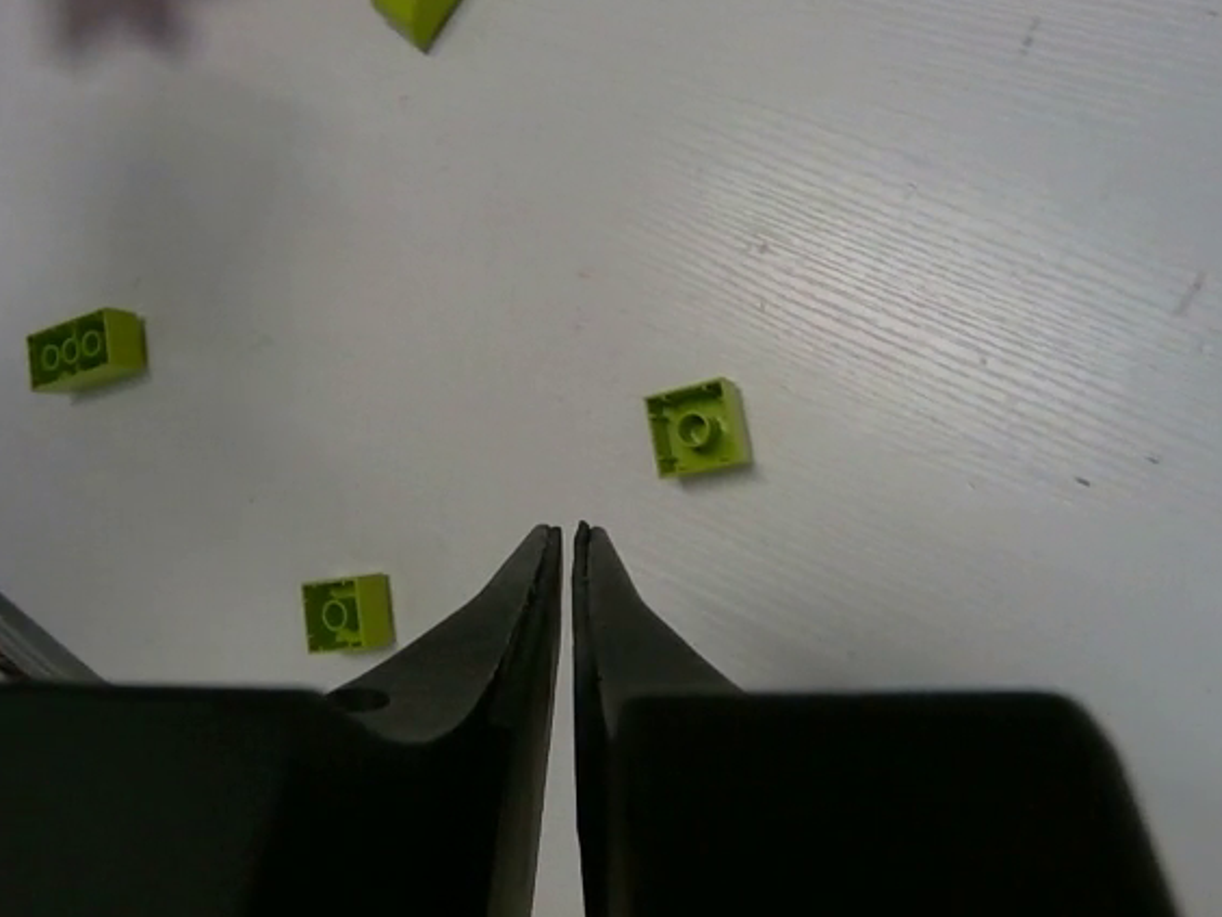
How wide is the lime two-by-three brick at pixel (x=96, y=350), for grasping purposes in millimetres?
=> 36
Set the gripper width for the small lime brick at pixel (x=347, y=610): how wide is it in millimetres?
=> 39
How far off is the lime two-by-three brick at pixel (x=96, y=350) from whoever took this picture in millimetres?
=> 439
